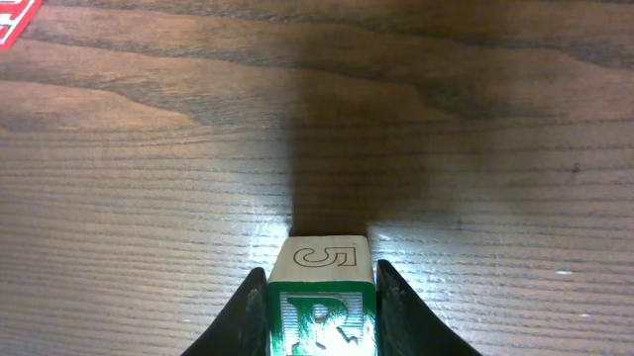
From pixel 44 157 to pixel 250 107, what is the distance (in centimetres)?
9.2

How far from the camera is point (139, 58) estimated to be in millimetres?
115

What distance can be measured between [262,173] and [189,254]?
0.154ft

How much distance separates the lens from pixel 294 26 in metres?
0.105

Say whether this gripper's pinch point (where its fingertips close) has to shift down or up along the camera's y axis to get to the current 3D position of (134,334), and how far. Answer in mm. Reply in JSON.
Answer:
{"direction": "down", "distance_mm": 37}

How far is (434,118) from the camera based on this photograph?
0.341 feet

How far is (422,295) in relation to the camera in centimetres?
11.7

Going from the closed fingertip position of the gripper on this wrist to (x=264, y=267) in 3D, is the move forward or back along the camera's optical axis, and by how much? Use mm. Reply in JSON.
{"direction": "forward", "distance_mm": 31}

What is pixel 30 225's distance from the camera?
0.140 meters

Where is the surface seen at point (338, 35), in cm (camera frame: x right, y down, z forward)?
(0.8, -4.6, 10.3)

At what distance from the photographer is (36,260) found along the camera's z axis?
0.471ft

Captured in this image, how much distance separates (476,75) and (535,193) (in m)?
0.043

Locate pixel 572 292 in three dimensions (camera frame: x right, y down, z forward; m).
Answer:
(0.088, 0.040, 0.108)

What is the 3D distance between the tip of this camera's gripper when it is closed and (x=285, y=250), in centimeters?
1.8

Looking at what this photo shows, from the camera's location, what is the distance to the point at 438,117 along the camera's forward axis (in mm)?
104

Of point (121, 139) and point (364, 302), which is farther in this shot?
point (121, 139)

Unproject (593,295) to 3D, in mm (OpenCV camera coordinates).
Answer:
(94, 40, 107)

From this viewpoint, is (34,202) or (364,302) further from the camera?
(34,202)

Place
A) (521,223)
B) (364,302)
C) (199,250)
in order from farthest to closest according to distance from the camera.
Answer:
(199,250) → (521,223) → (364,302)

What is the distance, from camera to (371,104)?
0.106 meters

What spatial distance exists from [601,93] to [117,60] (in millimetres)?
160

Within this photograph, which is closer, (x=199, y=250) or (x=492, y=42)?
(x=492, y=42)

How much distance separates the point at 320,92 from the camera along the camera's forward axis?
108mm

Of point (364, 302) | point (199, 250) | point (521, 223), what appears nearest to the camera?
point (364, 302)

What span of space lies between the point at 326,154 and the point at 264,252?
1.79 inches

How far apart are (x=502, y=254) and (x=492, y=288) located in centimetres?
1.3

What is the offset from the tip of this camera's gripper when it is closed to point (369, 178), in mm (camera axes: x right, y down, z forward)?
(20, -34, 17)
